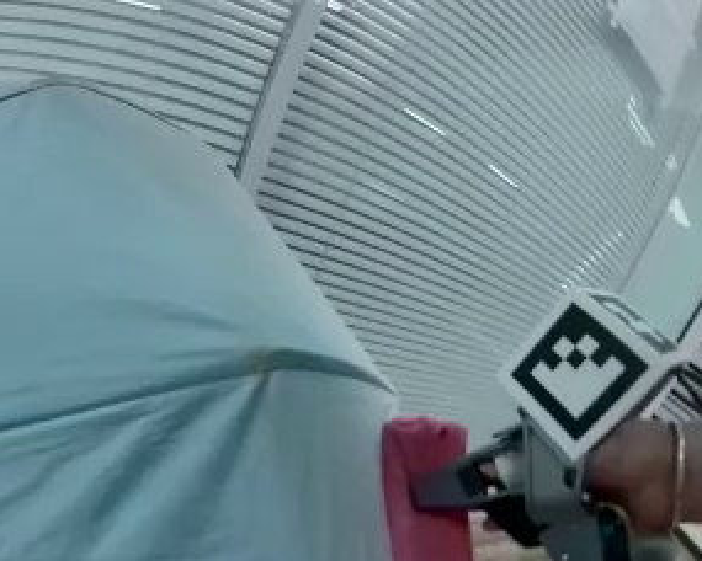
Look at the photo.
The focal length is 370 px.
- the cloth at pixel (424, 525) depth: 8.7 inches
